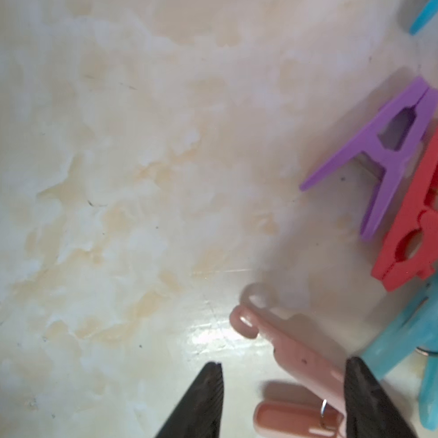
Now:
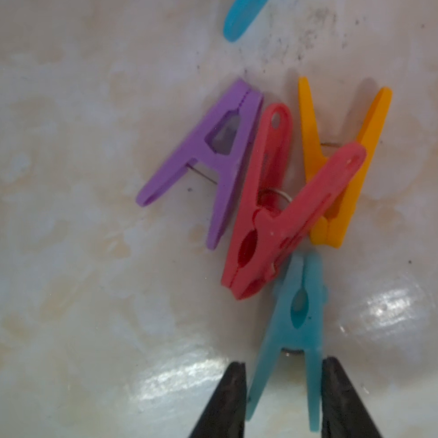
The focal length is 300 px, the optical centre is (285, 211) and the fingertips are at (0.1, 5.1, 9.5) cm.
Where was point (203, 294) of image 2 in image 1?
[341, 278]
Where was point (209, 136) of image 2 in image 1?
[380, 131]
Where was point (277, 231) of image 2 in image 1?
out of view
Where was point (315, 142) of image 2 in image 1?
out of view
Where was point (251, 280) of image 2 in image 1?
[407, 276]
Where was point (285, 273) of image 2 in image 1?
[437, 275]
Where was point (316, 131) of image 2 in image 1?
out of view
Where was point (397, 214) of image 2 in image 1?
out of view
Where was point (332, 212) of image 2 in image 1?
out of view
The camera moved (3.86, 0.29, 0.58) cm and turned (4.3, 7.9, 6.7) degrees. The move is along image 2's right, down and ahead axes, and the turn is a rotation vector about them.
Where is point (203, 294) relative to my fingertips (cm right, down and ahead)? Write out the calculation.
Match in image 1: (341, 278)
Lens distortion: small
Without the rotation = (341, 278) rotated by (-4.3, -7.9, -6.7) degrees = (308, 296)
Parallax in x = 308 - 203 = 105 px
Pixels from centre = 308 - 285 = 23 px
Depth = (focal length * move right - pixels from centre * move ahead) / parallax = (300 * 3.86 - 23 * 0.58) / 105 = (1158 - 13.34) / 105 = 1144.66 / 105 = 10.9 cm
Right of the camera = (x - centre x) * depth / focal length = (203 - 285) * 10.9 / 300 = -3.0 cm
Down from the camera = (y - centre y) * depth / focal length = (294 - 211) * 10.9 / 300 = 3.0 cm
Offset = (right, down, depth) - fingertips = (-3.0, 3.0, 10.9) - (0.1, 5.1, 9.5) = (-3.1, -2.1, 1.4) cm
Between the fingers? no
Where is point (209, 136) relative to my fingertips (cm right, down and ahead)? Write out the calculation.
Match in image 1: (380, 131)
Lens distortion: small
Without the rotation = (380, 131) rotated by (-4.3, -7.9, -6.7) degrees = (327, 149)
Parallax in x = 327 - 209 = 118 px
Pixels from centre = 327 - 285 = 42 px
Depth = (focal length * move right - pixels from centre * move ahead) / parallax = (300 * 3.86 - 42 * 0.58) / 118 = (1158 - 24.36) / 118 = 1133.64 / 118 = 9.6 cm
Right of the camera ~ -2.4 cm
Down from the camera ~ -2.2 cm
Offset = (right, down, depth) - fingertips = (-2.4, -2.2, 9.6) - (0.1, 5.1, 9.5) = (-2.5, -7.3, 0.1) cm
Between the fingers? no
